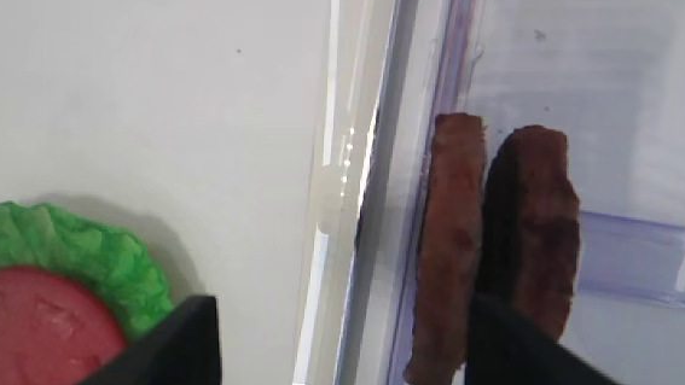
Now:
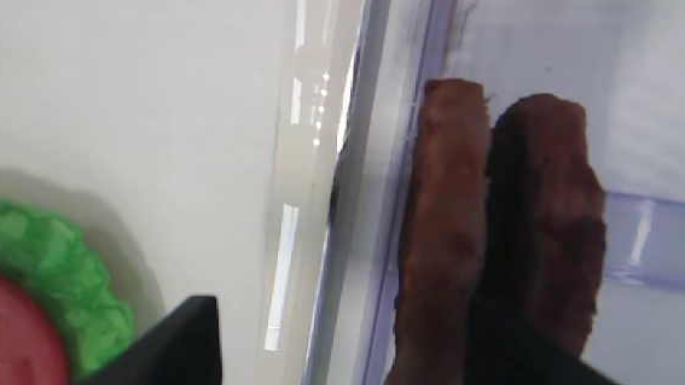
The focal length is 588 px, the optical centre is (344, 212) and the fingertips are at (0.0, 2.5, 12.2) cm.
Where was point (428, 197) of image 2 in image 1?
[435, 202]
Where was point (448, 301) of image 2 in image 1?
[452, 286]
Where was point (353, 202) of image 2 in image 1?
[377, 224]
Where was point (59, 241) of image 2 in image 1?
[129, 254]
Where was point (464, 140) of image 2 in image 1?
[464, 158]
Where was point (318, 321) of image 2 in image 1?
[346, 332]
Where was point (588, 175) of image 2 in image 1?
[566, 186]
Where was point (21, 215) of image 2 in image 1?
[99, 231]
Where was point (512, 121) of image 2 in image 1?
[509, 148]
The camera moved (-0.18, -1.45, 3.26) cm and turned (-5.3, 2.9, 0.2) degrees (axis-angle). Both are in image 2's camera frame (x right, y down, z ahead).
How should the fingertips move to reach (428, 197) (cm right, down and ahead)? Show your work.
In image 1: (435, 202)
Lens distortion: small
With the camera's turn undone = (435, 202) rotated by (5.3, -2.9, -0.2) degrees = (405, 147)
Disparity in y = 147 - 197 = -50 px
Pixels from centre = 147 - 212 = -65 px
Depth = (focal length * move down - pixels from centre * move ahead) / disparity = (588 * (-1.45) - (-65) * 3.26) / (-50) = (-852.6 - (-211.9)) / (-50) = -640.7 / (-50) = 12.8 cm
Right of the camera = (x - centre x) * depth / focal length = (428 - 344) * 12.8 / 588 = 1.8 cm
Down from the camera = (y - centre y) * depth / focal length = (197 - 212) * 12.8 / 588 = -0.3 cm
Offset = (right, down, depth) - fingertips = (1.8, -0.3, 12.8) - (0.0, 2.5, 12.2) = (1.8, -2.8, 0.6) cm
Between the fingers? no
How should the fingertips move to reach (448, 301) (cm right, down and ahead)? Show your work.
In image 1: (452, 286)
Lens distortion: small
With the camera's turn undone = (452, 286) rotated by (5.3, -2.9, -0.2) degrees = (421, 231)
Disparity in y = 231 - 301 = -70 px
Pixels from centre = 231 - 212 = 19 px
Depth = (focal length * move down - pixels from centre * move ahead) / disparity = (588 * (-1.45) - 19 * 3.26) / (-70) = (-852.6 - 61.94) / (-70) = -914.54 / (-70) = 13.1 cm
Right of the camera = (x - centre x) * depth / focal length = (448 - 344) * 13.1 / 588 = 2.3 cm
Down from the camera = (y - centre y) * depth / focal length = (301 - 212) * 13.1 / 588 = 2.0 cm
Offset = (right, down, depth) - fingertips = (2.3, 2.0, 13.1) - (0.0, 2.5, 12.2) = (2.3, -0.5, 0.9) cm
Between the fingers? maybe
